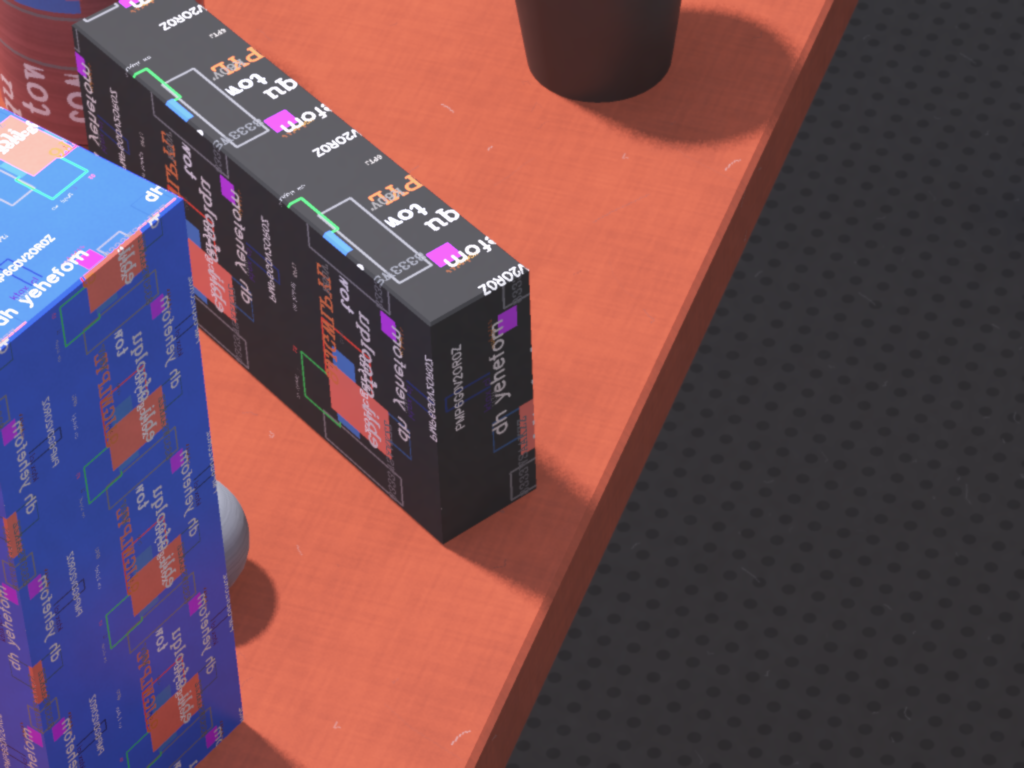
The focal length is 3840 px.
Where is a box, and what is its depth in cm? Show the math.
Position in the image: (324, 262)
Opposite edges: (73, 39), (534, 450)
Span in the image = √((534 - 73)² + (450 - 39)²) = 618 px
Real span ≈ 19.3 cm
Depth = focal length × real span / span in the image = 3840 × 19.3 / 618 = 119.9 cm
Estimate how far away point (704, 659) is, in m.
2.131
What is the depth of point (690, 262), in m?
1.219
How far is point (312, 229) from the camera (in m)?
1.102
